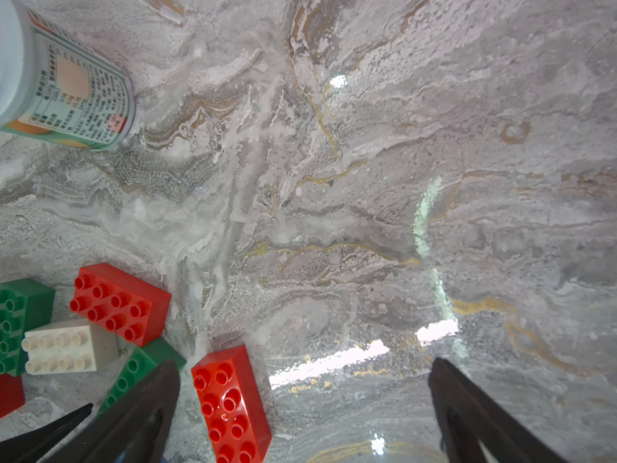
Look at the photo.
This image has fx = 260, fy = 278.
Measured end to end, the white brick is approximately 7 centimeters.
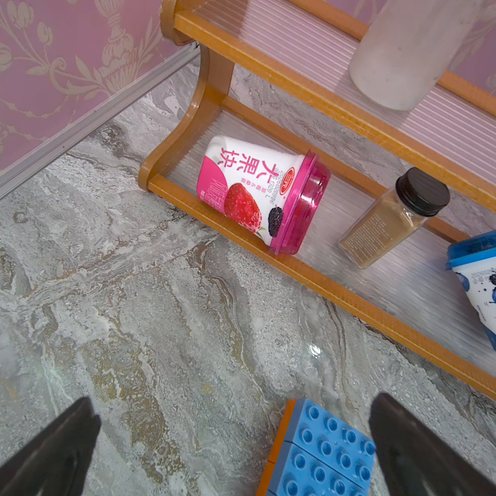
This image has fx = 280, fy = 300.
Measured end to end, the blue slab at x=317, y=431 is approximately 7 centimeters.
